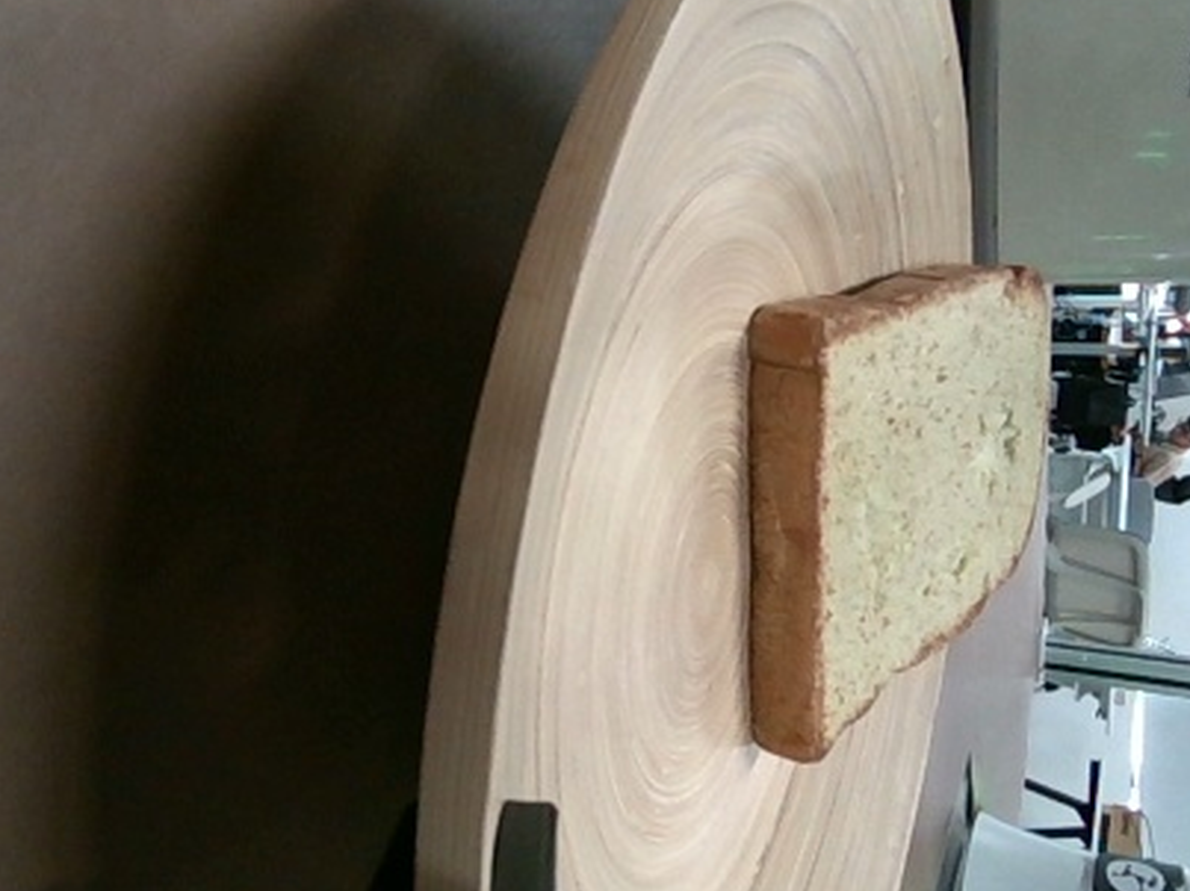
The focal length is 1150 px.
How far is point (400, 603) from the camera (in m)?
0.201
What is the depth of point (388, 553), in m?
0.196
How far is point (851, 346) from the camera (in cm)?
26.0
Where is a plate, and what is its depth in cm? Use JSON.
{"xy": [657, 458], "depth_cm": 23.2}
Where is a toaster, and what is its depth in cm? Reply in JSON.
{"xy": [1144, 45], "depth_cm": 58.4}
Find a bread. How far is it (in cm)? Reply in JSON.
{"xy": [893, 497], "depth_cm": 28.9}
